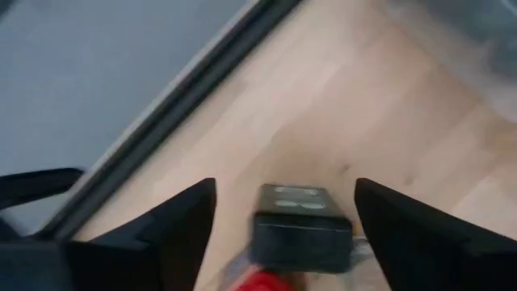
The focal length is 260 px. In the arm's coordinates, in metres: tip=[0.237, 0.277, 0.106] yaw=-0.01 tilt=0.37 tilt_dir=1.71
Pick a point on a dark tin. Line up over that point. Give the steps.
Dark tin: at (303, 226)
Spot straight below the gripper: (280, 173)
Offset right in the picture ~ 0.010 m
Offset up in the picture ~ -0.022 m
Picture right, in the arm's axes = (cos(yaw), sin(yaw)) = (cos(-0.01), sin(-0.01)) = (1.000, -0.010)
Picture up, in the arm's axes = (-sin(yaw), cos(yaw)) = (0.010, 1.000)
Move = offset right * picture right + offset up * picture up = 0.010 * (1.000, -0.010) + (-0.022) * (0.010, 1.000) = (0.010, -0.022) m
Goal = tip + move = (0.237, 0.277) + (0.010, -0.022) = (0.247, 0.255) m
Distance to move = sqrt(0.010**2 + (-0.022)**2) = 0.024 m
Lined up before the move (within 0.02 m)? 0.024 >= 0.02, so no
